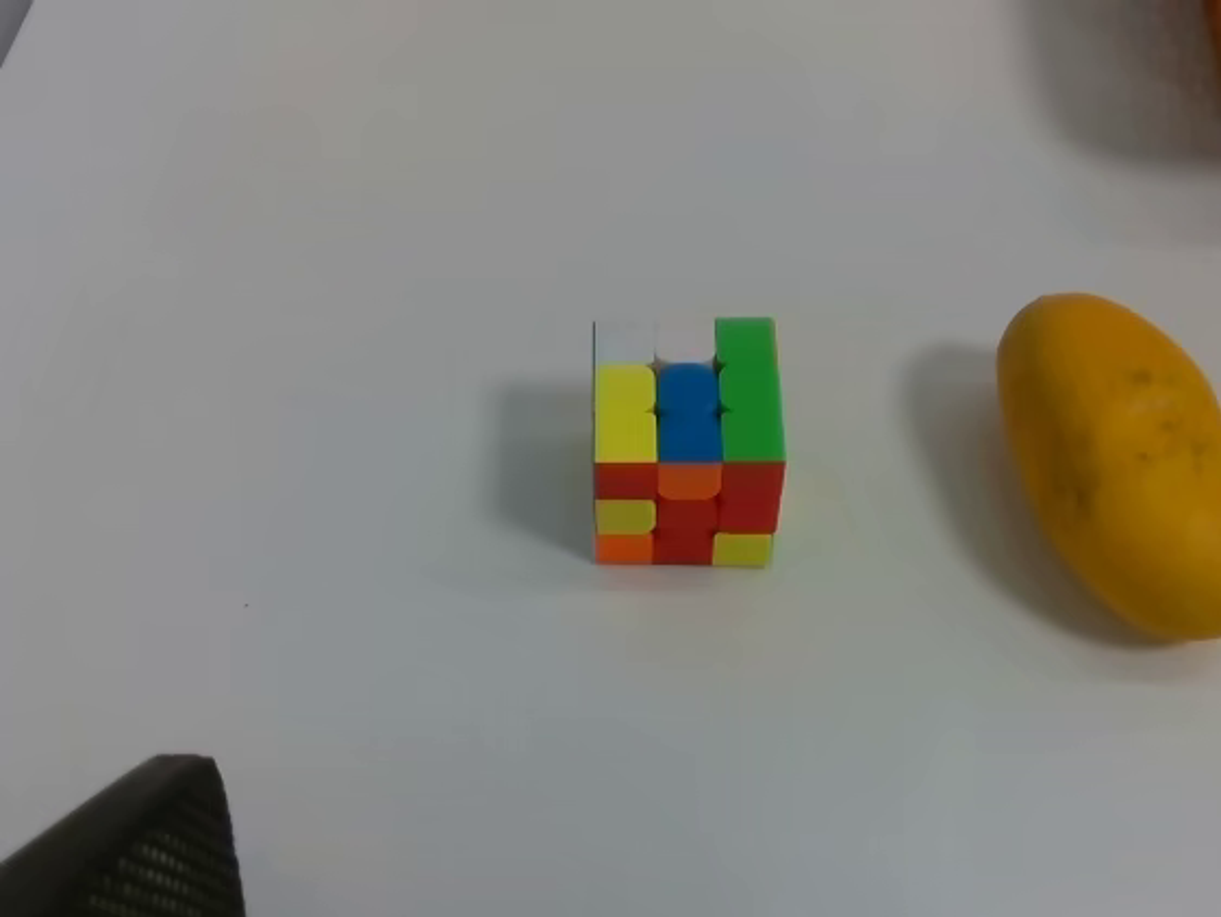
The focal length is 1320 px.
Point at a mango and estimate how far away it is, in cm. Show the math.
Location: (1137, 490)
Endpoints: (1066, 296), (1192, 639)
Span in pixels = √((1192 − 1066)² + (639 − 296)²) = 365 px
True span ≈ 9.6 cm
Distance from the camera = focal length × true span ÷ span in pixels = 1320 × 9.6 ÷ 365 = 34.7 cm
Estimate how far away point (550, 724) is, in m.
0.325
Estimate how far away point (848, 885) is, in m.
0.305
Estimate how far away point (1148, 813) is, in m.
0.321
